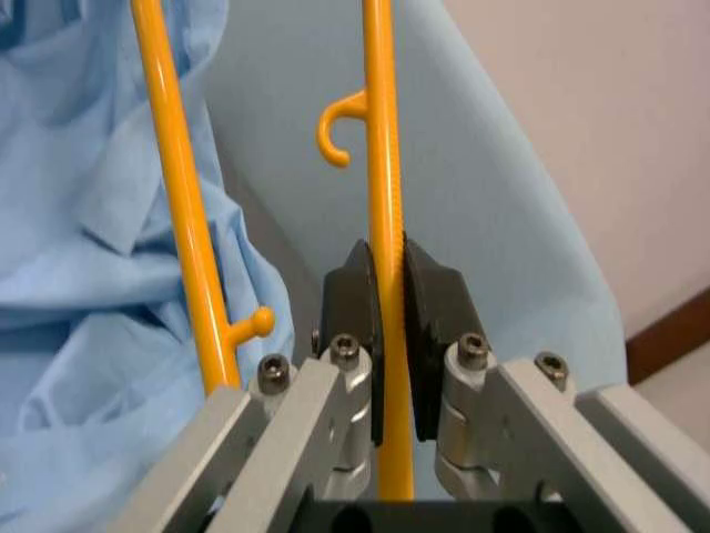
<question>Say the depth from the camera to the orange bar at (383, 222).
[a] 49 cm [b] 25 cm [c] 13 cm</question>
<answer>c</answer>
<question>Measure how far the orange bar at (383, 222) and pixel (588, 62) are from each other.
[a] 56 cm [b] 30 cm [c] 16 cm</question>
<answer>a</answer>
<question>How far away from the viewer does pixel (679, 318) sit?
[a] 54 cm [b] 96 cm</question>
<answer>a</answer>
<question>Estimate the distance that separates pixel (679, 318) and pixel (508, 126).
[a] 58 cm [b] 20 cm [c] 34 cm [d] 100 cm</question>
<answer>c</answer>
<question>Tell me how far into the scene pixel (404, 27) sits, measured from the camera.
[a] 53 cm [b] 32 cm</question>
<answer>a</answer>
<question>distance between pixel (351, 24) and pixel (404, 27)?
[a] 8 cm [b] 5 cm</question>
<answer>a</answer>
